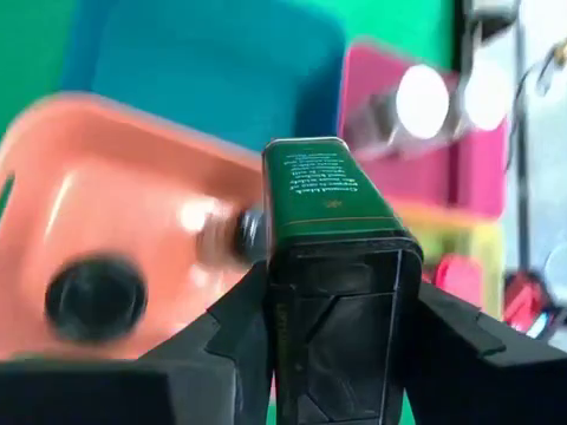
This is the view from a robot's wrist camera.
For the dark green rectangular tin at column 332, row 224 versus the point at column 458, row 93, closer to the camera is the dark green rectangular tin at column 332, row 224.
In this image, the depth of the point at column 161, row 218 is roughly 30 cm.
The point at column 547, row 303 appears at a camera distance of 113 cm.
The point at column 547, row 303 and the point at column 423, row 233 sit about 103 cm from each other.
